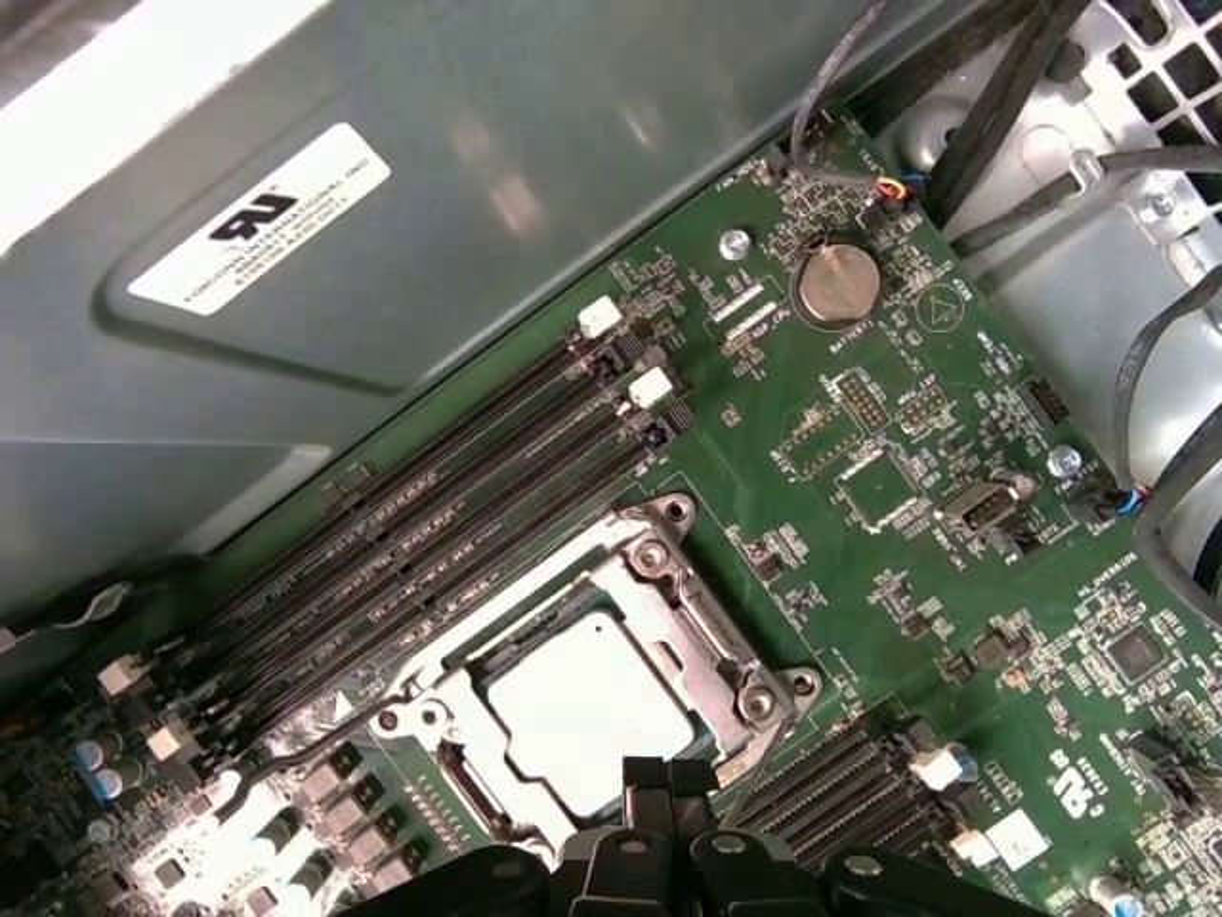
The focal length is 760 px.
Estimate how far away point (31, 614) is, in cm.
16.6
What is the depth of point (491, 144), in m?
0.105
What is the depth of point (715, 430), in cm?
19.4
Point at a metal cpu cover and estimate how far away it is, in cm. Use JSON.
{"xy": [604, 658], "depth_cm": 18.9}
